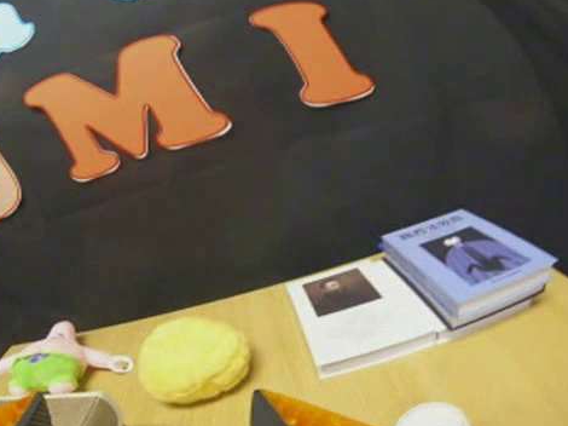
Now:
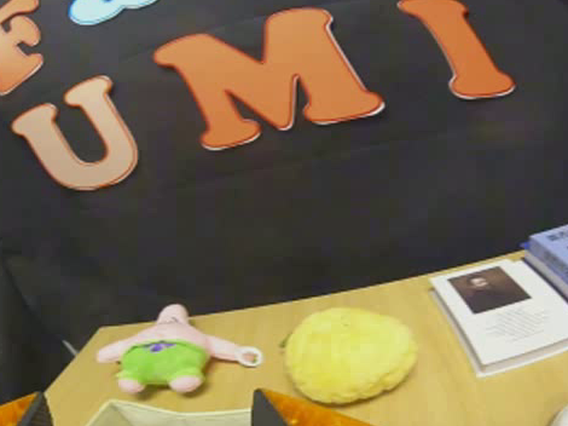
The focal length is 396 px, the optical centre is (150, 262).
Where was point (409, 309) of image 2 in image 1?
[265, 315]
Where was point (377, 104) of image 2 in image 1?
[224, 124]
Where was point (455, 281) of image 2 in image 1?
[308, 286]
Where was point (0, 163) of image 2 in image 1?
out of view
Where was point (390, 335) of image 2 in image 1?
[218, 341]
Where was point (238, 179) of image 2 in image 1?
[109, 205]
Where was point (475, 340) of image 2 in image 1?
[314, 343]
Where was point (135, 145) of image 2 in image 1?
[18, 181]
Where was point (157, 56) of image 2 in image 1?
[27, 98]
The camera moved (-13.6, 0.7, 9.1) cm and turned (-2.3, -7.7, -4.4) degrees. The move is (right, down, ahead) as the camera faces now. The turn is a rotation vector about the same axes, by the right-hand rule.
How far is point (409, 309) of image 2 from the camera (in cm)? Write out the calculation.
In image 1: (265, 315)
Lens distortion: too large to triangulate
Depth by eye ≈ 52.7 cm
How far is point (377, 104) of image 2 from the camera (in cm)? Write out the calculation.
In image 1: (224, 124)
Lens distortion: too large to triangulate
Depth by eye ≈ 56.0 cm
